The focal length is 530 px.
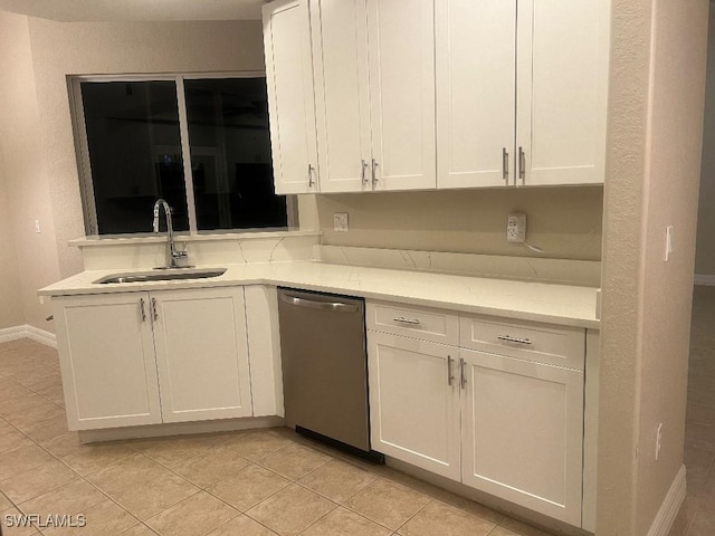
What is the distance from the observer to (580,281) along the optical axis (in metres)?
2.28

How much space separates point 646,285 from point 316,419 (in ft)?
5.63

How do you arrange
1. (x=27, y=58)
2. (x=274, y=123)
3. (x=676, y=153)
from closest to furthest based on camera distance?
(x=676, y=153) < (x=274, y=123) < (x=27, y=58)

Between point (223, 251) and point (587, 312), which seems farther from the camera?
point (223, 251)

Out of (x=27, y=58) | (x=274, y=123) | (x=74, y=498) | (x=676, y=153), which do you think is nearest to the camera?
(x=676, y=153)

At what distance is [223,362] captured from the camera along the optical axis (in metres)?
2.83

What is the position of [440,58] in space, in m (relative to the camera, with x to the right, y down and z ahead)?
(0.35, -0.88, 2.25)

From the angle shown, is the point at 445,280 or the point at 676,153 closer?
the point at 676,153

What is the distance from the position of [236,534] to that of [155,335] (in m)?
1.14

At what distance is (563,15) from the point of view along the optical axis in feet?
6.17

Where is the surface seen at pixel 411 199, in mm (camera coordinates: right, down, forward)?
(292, -370, 2869)

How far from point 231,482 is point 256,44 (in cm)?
287

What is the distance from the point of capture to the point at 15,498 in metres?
2.40

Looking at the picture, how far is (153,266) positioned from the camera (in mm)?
3279

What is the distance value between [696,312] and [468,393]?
4.01 meters

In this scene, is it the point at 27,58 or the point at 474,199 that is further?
the point at 27,58

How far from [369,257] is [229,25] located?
2.02 metres

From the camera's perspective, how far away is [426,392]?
2229 mm

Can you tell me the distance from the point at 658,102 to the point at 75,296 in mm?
2663

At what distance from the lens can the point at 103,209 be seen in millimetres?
4305

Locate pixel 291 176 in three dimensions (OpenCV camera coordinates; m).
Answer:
(-0.36, -0.50, 2.92)

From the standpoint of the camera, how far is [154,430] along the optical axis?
2955mm

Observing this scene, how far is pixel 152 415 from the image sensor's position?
2.85 m
